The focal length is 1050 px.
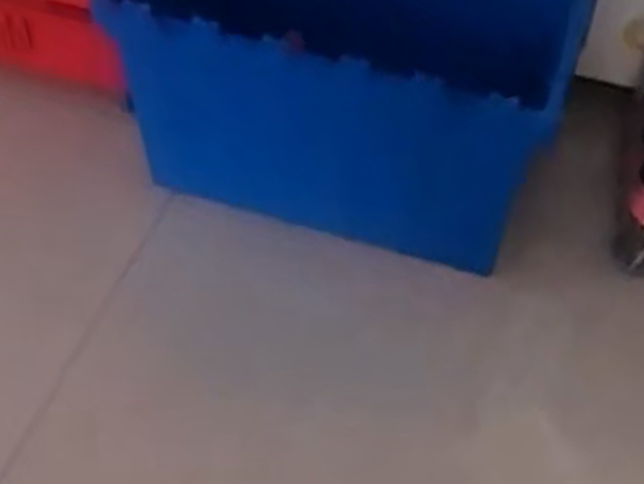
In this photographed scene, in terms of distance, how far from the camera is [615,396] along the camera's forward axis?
5.134ft

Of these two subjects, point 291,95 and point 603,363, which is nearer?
point 291,95

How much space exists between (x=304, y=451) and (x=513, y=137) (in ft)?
2.350

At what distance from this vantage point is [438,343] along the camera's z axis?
5.278 ft

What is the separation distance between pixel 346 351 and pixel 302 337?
0.237 ft

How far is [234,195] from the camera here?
1526mm

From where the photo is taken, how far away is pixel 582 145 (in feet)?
5.746

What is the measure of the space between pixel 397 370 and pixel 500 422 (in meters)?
0.182

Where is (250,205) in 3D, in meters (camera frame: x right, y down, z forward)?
(-0.102, -0.053, 1.535)

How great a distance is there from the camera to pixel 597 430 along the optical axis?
1599mm

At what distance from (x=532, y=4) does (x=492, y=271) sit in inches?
15.03

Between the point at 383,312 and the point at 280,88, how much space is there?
0.444 meters

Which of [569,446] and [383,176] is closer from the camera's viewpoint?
[383,176]

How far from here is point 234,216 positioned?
1.565 meters

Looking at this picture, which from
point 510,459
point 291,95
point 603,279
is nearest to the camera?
point 291,95

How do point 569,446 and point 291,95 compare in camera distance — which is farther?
point 569,446

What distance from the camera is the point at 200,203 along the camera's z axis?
1565 millimetres

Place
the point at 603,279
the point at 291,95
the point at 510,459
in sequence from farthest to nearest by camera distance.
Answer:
the point at 510,459 > the point at 603,279 > the point at 291,95

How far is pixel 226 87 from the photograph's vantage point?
1.333m

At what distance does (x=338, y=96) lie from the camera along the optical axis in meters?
1.273

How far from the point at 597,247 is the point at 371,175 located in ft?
1.177

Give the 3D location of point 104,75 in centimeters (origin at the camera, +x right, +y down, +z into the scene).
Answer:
(-31.4, -24.2, 154.6)

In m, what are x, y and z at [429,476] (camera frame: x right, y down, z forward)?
(0.175, 0.379, 1.716)
